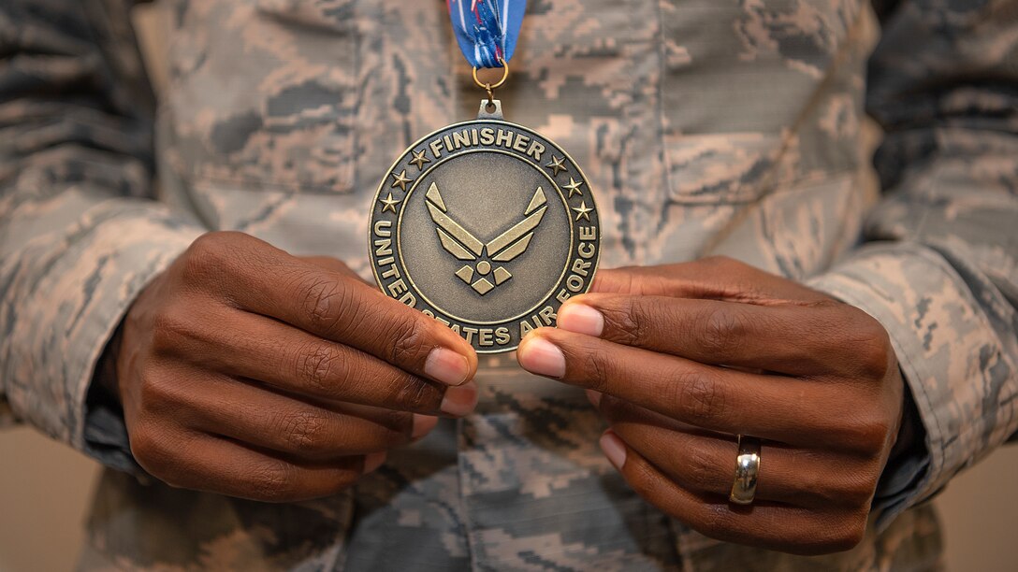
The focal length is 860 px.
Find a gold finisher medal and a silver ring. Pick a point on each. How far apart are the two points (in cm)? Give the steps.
Gold finisher medal: pixel (486, 229), depth ≈ 27.9 cm
Silver ring: pixel (747, 470), depth ≈ 26.2 cm
Difference across the image ≈ 10.9 cm
Depth difference = 27.9 - 26.2 = 1.7 cm
Distance = √(difference across the image² + depth difference²) = √(10.9² + 1.7²) = 11.0 cm
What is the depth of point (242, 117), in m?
0.319
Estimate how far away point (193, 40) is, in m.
0.334
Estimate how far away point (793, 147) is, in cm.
32.7
